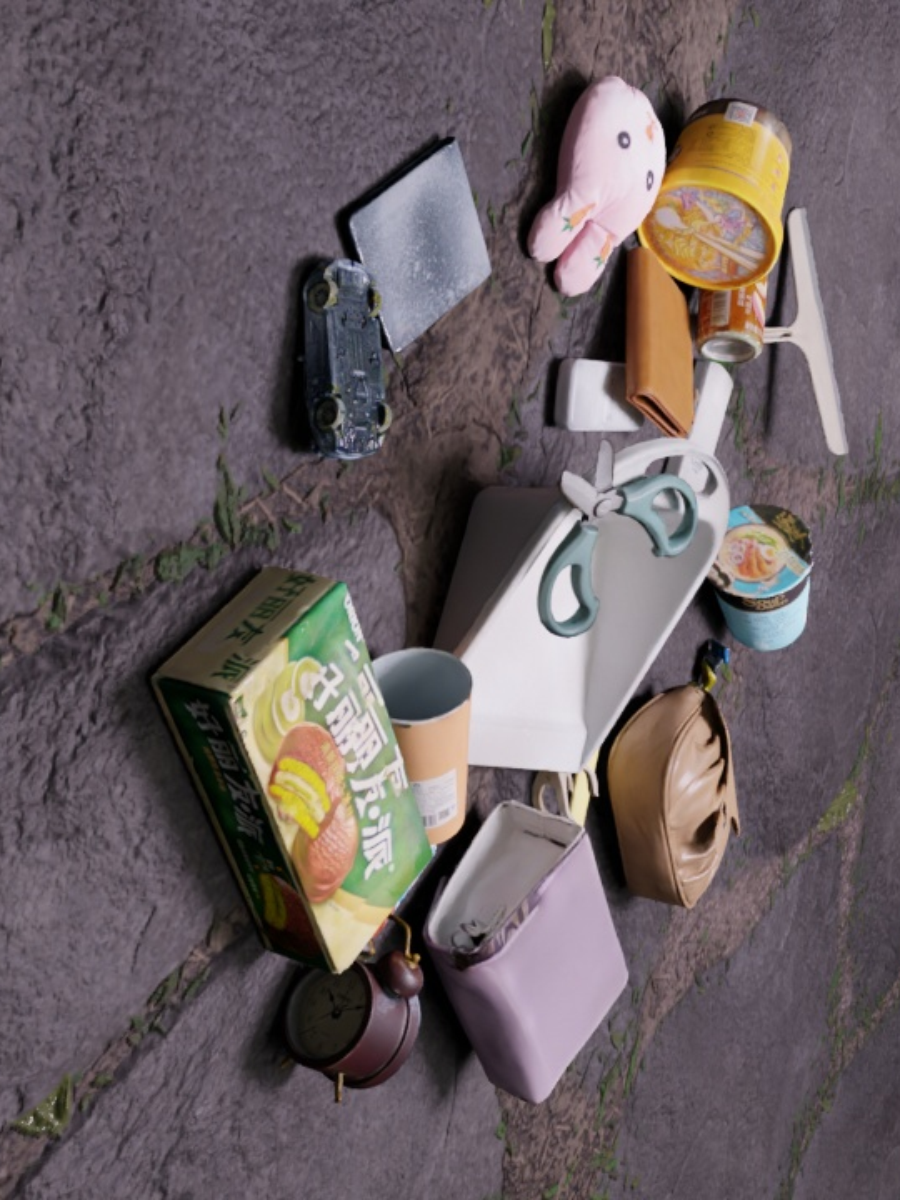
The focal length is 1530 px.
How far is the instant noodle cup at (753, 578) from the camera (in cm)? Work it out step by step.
Edge pixels: (759, 504), (759, 651)
Physical size ≈ 14.2 cm
Size in the image = 651 - 504 = 147 px
Depth = focal length * physical size / size in the image = 1530 * 14.2 / 147 = 147.8 cm
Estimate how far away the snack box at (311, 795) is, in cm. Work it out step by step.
Edge pixels: (234, 595), (355, 960)
Physical size ≈ 23.7 cm
Size in the image = sqrt((355 - 234)^2 + (960 - 595)^2) = 385 px
Depth = focal length * physical size / size in the image = 1530 * 23.7 / 385 = 94.2 cm
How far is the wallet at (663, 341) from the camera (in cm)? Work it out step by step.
Edge pixels: (660, 262), (660, 429)
Physical size ≈ 13.7 cm
Size in the image = 429 - 262 = 167 px
Depth = focal length * physical size / size in the image = 1530 * 13.7 / 167 = 125.5 cm
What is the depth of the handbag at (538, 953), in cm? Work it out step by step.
Edge pixels: (590, 840), (467, 1039)
Physical size ≈ 18.2 cm
Size in the image = sqrt((590 - 467)^2 + (1039 - 840)^2) = 234 px
Depth = focal length * physical size / size in the image = 1530 * 18.2 / 234 = 119.0 cm
